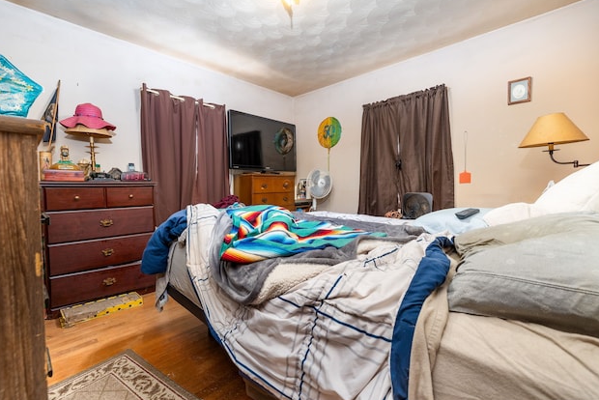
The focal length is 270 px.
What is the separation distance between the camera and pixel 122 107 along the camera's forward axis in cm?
270

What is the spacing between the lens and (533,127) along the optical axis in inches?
82.3

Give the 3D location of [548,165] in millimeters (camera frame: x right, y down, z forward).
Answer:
(2226, -306, 2394)

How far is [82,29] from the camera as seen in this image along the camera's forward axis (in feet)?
8.09

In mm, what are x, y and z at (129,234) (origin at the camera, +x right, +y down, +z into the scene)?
(-1469, 298, 2308)

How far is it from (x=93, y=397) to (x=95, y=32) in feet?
9.85

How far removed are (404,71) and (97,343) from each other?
3.82 m

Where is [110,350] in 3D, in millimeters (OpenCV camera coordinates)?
(-1085, 863, 1530)

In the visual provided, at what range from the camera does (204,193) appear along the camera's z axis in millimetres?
3236

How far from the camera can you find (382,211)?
3.38 m

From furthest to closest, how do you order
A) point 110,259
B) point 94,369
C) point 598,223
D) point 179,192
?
1. point 179,192
2. point 110,259
3. point 94,369
4. point 598,223

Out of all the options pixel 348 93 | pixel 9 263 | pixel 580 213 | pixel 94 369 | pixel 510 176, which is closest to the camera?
pixel 9 263

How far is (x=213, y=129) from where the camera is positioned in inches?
131

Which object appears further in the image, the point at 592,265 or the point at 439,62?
the point at 439,62

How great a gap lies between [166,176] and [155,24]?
1443 mm

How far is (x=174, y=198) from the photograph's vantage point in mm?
3018

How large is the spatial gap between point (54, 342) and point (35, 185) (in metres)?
1.87

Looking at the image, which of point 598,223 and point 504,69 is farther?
point 504,69

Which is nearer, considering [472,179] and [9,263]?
[9,263]

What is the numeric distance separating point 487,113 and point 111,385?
3.56 metres

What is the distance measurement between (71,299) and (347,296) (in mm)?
2276

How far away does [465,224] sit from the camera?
59.2 inches

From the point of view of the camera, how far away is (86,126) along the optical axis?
7.57 ft
